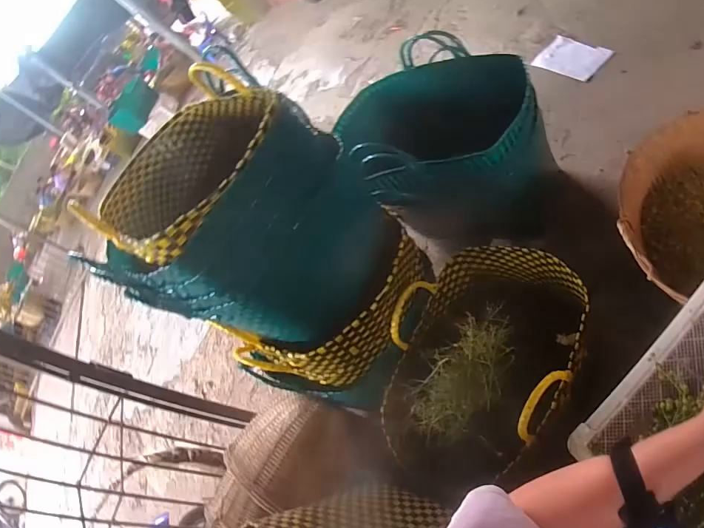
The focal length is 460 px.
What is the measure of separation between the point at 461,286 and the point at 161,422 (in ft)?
9.24

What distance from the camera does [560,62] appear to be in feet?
6.62

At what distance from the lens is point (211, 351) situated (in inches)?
113.50

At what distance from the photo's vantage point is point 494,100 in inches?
49.30

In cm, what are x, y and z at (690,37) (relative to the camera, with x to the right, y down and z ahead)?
(156.2, -128.3, 163.9)

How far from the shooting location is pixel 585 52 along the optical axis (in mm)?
1936

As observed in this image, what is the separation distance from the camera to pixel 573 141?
1719 millimetres

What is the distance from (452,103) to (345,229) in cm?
57.7

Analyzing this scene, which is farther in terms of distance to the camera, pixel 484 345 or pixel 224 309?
pixel 484 345

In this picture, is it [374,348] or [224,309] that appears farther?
[374,348]

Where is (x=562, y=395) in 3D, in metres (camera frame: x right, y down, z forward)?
(0.500, 0.311, 0.971)

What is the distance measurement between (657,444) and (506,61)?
1327mm

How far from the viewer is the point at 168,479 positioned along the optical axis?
2856 mm

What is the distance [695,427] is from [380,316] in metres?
0.89

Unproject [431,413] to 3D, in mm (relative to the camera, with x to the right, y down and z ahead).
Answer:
(210, 401, 1165)

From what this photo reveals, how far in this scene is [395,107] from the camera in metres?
1.57

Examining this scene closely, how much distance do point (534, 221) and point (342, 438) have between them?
1.09 m

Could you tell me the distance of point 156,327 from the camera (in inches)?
150.30

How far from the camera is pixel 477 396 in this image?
1.06 meters

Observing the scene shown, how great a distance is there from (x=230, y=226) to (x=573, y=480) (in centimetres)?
72.8
